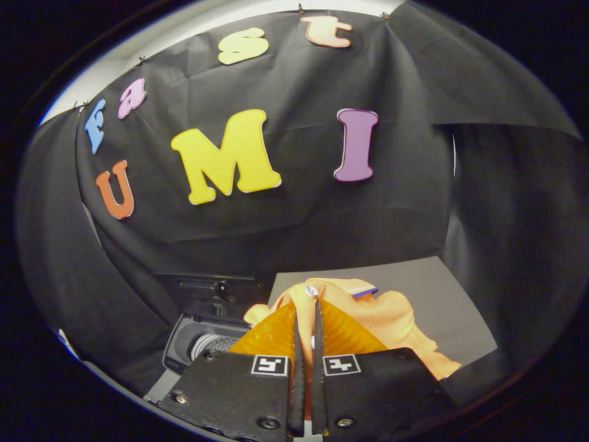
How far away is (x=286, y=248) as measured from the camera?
2.471 feet

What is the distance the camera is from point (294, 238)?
2.405ft

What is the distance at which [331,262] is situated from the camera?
2.561ft

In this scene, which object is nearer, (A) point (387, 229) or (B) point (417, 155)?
(B) point (417, 155)

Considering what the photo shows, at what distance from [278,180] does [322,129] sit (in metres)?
0.233

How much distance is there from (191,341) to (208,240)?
1.533ft

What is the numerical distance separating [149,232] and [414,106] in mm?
1217

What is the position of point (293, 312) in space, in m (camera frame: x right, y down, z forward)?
(-0.002, 0.070, 0.119)

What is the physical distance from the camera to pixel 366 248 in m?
0.741

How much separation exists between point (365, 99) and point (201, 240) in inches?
33.30

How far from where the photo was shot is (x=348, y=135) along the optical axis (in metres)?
0.555

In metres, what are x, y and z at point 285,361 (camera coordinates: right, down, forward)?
(-0.005, 0.065, 0.060)

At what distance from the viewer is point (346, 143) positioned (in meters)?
0.569

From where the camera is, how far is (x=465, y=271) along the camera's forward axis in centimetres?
53.4

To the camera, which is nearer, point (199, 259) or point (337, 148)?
point (337, 148)

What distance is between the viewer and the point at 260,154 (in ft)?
1.884

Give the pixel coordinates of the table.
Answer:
[452, 294]

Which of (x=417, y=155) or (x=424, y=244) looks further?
(x=424, y=244)
